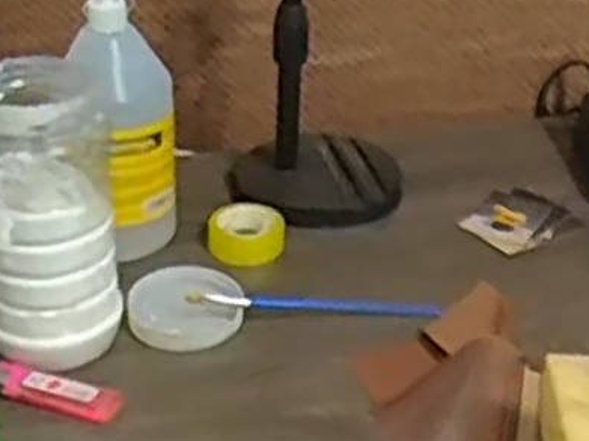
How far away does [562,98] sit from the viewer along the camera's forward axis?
97.4cm

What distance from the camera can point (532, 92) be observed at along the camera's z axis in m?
0.98

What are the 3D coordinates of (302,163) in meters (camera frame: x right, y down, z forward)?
(0.006, -0.042, 0.848)

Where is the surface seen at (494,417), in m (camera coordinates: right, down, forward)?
(0.051, 0.050, 0.299)

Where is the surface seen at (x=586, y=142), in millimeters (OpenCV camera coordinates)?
(212, -57, 840)

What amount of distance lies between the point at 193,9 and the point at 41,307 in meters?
0.33

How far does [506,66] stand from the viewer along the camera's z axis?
3.181 ft

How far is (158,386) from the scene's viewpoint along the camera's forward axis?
67.5 cm

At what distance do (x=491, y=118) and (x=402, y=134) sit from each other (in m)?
0.08

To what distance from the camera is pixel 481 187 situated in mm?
870

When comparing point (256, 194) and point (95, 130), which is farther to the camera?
point (256, 194)

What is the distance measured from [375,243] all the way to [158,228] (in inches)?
5.92

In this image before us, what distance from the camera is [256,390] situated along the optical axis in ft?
2.21

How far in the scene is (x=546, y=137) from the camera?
3.104 feet

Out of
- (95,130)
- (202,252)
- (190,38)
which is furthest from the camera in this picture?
(190,38)

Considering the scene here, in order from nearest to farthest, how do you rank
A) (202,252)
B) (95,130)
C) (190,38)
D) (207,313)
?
1. (95,130)
2. (207,313)
3. (202,252)
4. (190,38)

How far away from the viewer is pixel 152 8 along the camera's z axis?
0.90 meters

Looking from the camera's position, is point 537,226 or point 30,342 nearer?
point 30,342

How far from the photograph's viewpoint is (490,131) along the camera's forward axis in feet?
3.16

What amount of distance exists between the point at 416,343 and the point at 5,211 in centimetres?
25.1

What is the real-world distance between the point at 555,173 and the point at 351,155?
0.16m

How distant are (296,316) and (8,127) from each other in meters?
0.22

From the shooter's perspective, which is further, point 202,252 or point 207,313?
point 202,252
